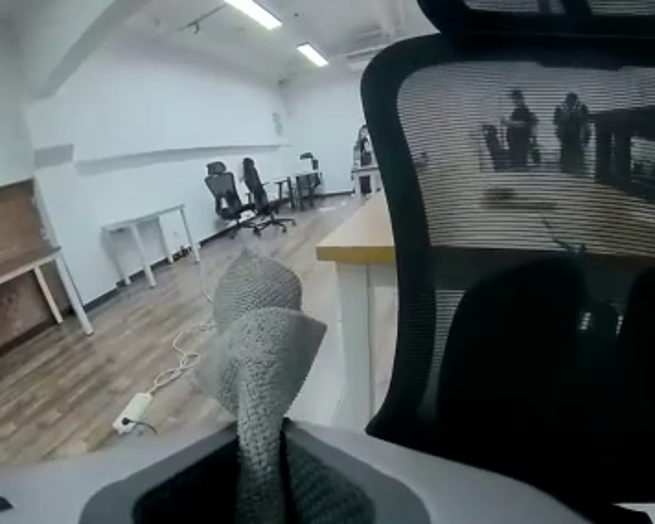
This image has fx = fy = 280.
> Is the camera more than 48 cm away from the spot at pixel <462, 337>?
No
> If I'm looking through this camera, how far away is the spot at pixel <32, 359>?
It's 130.0 cm away.
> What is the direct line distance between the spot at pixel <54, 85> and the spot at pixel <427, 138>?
About 290.0 cm apart.
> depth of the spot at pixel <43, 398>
96.3 cm, roughly.
